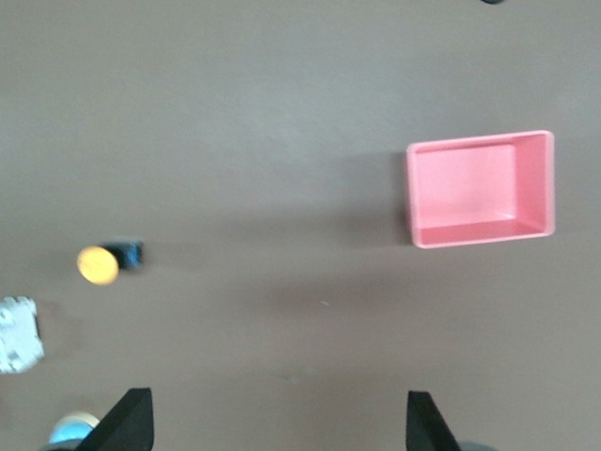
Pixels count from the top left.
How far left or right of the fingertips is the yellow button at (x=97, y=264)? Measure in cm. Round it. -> 21cm to the left
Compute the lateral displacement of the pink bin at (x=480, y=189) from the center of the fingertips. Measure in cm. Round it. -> 21cm to the right
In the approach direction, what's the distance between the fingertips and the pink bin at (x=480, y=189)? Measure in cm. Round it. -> 36cm
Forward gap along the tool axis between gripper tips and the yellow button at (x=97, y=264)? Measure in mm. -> 293mm
